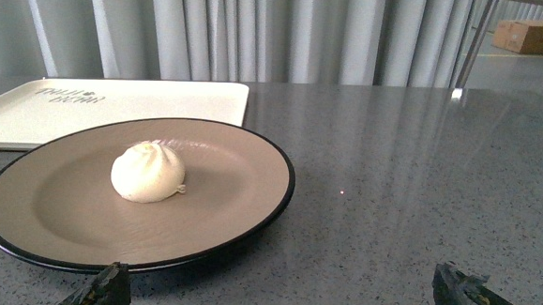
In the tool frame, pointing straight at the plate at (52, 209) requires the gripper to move down.
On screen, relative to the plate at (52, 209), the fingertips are lower.
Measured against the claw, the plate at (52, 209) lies left.
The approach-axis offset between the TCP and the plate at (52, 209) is 15 centimetres.
